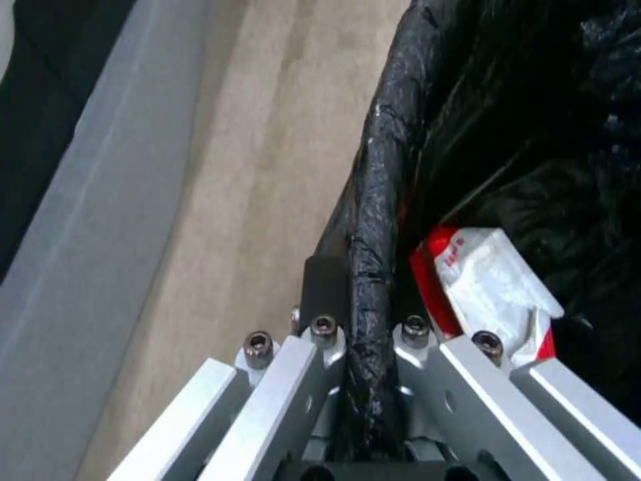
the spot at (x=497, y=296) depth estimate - 9.5 inches
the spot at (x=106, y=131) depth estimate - 16.2 inches
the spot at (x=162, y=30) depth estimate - 20.8 inches
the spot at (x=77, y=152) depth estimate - 15.3 inches
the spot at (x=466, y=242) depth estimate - 10.1 inches
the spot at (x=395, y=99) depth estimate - 4.3 inches
